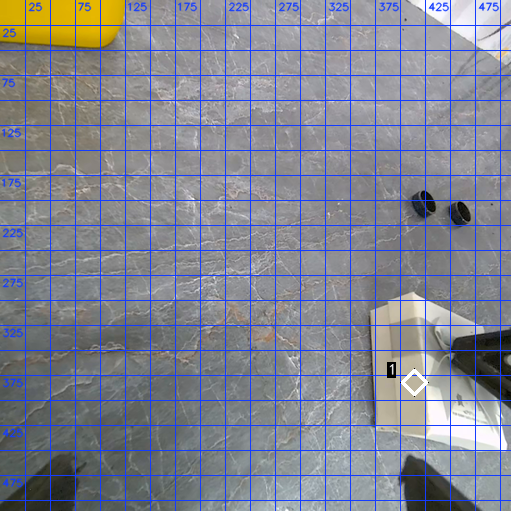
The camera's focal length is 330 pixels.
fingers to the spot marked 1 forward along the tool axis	7.4 centimeters
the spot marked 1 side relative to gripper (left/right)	Right
